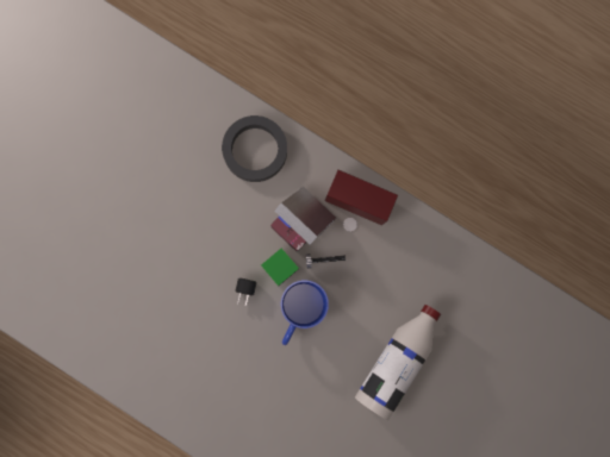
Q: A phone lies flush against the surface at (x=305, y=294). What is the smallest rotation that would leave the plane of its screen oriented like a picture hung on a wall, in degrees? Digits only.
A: 90
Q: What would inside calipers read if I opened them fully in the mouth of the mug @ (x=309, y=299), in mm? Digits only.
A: 68
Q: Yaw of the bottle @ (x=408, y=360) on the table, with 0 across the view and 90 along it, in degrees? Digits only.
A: 57
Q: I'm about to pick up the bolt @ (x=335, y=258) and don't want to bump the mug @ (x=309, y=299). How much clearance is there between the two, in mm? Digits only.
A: 22
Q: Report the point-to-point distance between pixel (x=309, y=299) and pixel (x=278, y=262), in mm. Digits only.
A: 86
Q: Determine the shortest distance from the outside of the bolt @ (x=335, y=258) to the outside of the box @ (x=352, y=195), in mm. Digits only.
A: 70
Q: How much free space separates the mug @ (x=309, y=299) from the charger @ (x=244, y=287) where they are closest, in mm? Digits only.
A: 45
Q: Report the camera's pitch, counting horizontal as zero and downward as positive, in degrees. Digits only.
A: 83
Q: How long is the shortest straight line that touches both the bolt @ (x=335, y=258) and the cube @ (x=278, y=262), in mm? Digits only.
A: 14
